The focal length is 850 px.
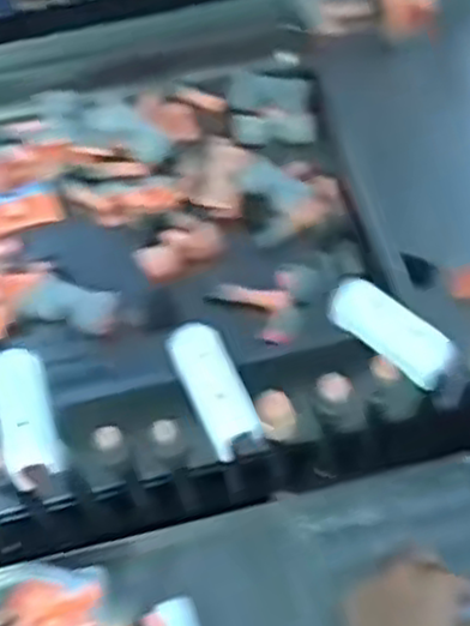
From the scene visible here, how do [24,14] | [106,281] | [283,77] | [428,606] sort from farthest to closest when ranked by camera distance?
[24,14] → [283,77] → [106,281] → [428,606]

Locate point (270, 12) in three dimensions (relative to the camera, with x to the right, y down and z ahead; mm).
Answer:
(41, -345, 990)

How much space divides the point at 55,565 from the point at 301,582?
7.73 inches

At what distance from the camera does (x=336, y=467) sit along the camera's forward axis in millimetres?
710

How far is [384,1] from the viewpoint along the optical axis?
982 mm

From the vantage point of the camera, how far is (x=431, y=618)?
1.955 feet

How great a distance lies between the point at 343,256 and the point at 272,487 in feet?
0.87

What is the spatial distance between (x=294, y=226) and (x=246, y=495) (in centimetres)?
28.8

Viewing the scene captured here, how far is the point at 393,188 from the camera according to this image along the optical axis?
1027mm

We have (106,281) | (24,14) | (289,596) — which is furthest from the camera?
(24,14)

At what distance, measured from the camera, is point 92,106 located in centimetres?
90.7

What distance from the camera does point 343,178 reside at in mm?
888

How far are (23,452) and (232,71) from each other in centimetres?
58.5

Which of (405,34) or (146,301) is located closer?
(146,301)

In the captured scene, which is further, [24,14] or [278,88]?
[24,14]

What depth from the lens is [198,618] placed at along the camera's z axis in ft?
2.24

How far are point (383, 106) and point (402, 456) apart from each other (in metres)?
0.47

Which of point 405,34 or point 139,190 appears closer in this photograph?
point 139,190

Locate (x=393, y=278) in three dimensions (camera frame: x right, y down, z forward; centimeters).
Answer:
(14.7, -3.1, 78.5)

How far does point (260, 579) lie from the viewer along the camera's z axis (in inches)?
27.23

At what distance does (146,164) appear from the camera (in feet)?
2.88

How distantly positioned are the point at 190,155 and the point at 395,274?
26.9 centimetres

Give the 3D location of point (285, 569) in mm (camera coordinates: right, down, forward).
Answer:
(42, 210, 690)
